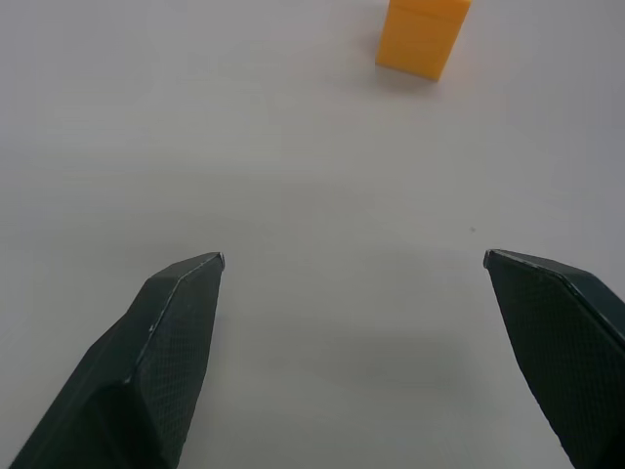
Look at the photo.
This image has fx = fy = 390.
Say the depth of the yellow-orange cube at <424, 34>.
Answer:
I'd say 15.3 cm.
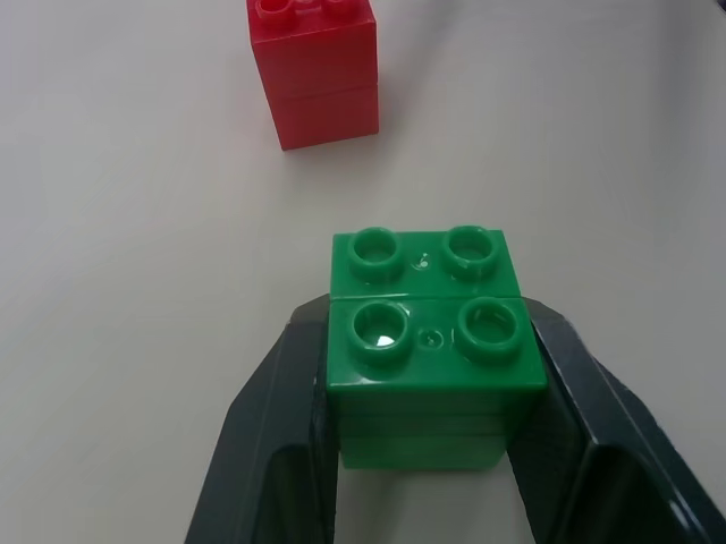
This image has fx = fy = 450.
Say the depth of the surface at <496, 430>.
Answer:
I'd say 7.6 cm.
